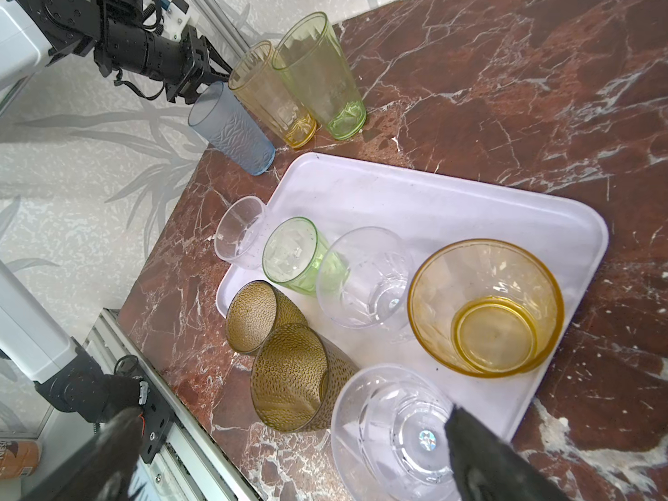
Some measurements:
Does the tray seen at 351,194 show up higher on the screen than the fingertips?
yes
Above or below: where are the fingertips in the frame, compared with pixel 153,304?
below
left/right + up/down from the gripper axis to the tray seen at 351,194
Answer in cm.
right 7.8, down 3.6
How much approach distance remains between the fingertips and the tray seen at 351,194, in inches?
13.3
